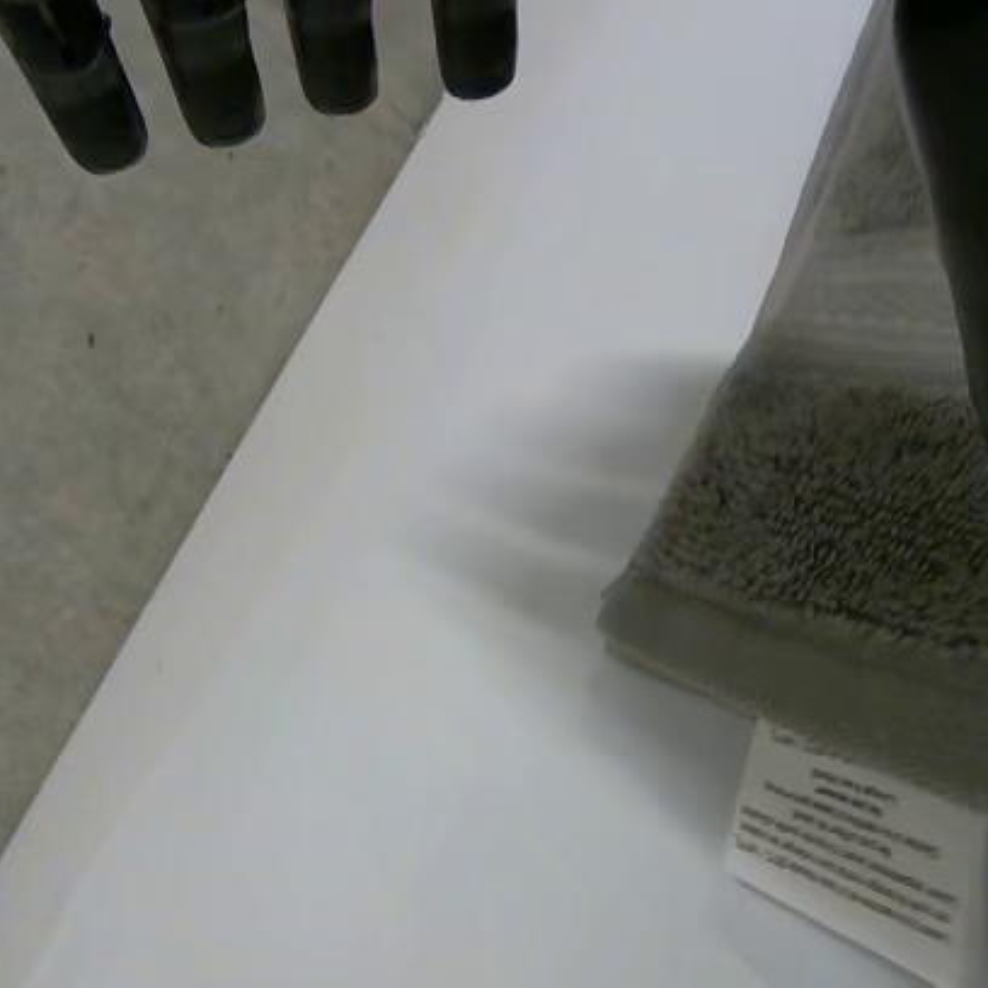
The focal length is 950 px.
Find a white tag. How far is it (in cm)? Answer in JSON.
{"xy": [860, 846], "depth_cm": 14.5}
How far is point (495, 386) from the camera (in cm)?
33.7
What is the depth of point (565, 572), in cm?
24.9
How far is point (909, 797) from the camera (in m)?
0.141
